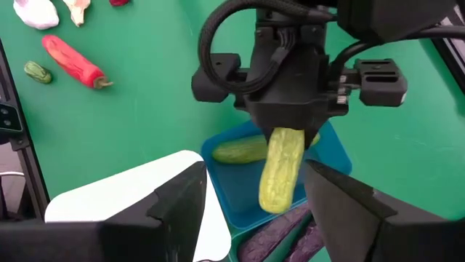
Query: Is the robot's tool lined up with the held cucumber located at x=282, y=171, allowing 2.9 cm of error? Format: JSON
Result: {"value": false}
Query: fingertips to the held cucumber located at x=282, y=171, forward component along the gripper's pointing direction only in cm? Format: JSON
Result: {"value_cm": 7.9}
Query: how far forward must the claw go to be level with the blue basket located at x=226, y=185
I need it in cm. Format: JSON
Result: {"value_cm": 22.8}
